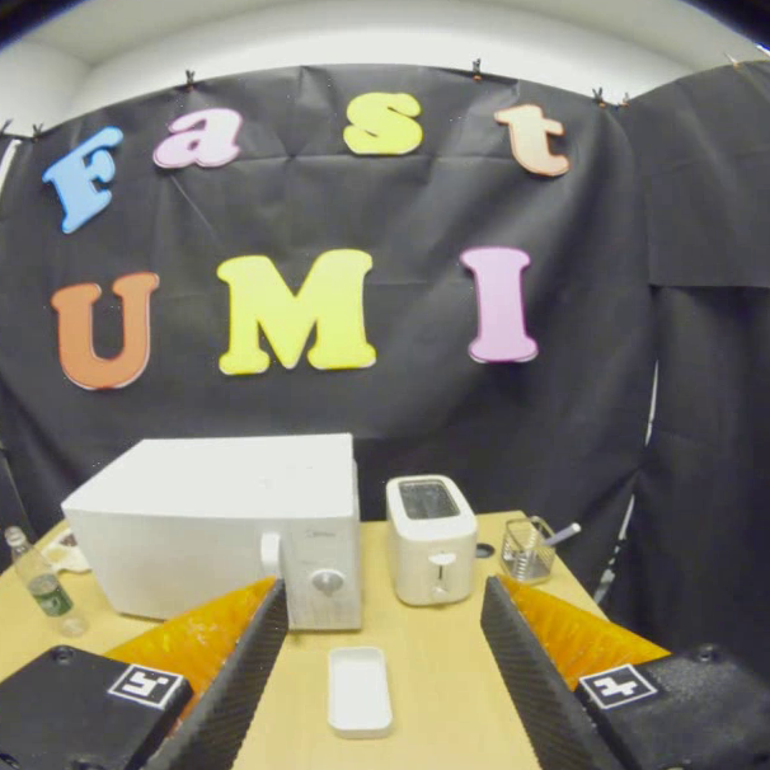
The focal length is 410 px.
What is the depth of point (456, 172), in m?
0.80
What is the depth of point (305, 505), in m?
0.49
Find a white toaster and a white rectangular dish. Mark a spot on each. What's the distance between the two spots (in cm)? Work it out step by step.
White toaster: at (431, 539), depth ≈ 57.3 cm
White rectangular dish: at (360, 691), depth ≈ 41.8 cm
Offset in the image plane ≈ 22.2 cm
Depth offset = 57.3 − 41.8 = 15.5 cm
Straight-line distance = √(offset in the image plane² + depth offset²) = √(22.2² + 15.5²) = 27.1 cm
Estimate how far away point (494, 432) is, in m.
0.97
